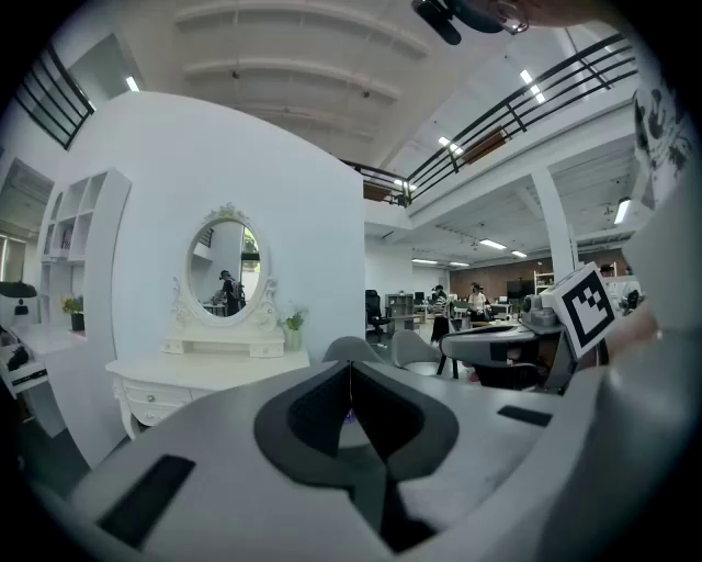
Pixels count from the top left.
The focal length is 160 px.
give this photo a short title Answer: white vanity in an open-plan office
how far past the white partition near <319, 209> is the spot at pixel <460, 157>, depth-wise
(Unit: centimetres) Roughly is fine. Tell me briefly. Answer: By about 120cm.
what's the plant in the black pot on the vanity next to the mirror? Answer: the vase beside the mirror is actually a pale green one, not a black pot.
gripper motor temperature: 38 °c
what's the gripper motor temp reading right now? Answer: the gripper motor is at 38 °c.
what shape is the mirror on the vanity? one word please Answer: oval
